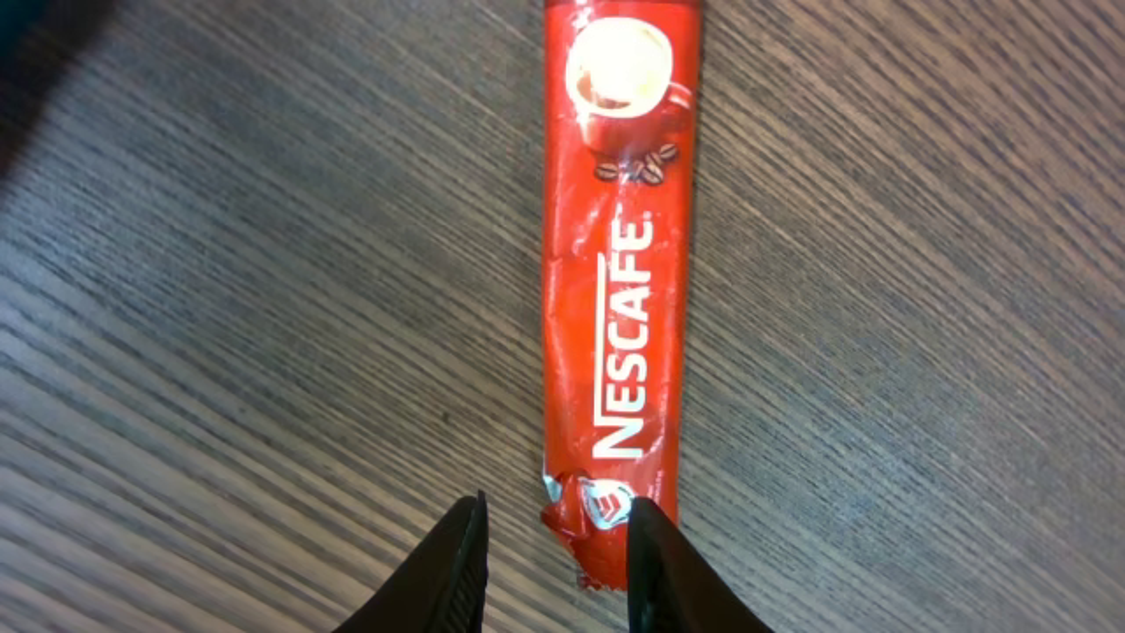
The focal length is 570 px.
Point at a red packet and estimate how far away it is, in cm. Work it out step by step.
Pixel: (623, 44)
Edge pixels: (543, 293), (685, 294)
Span in the image = sqrt((685 - 543)^2 + (294 - 293)^2) = 142 px
Physical span: about 2.7 cm
Distance = focal length * physical span / span in the image = 570 * 2.7 / 142 = 10.8 cm
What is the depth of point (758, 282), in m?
0.119
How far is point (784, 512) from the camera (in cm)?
13.1
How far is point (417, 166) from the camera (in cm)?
11.2
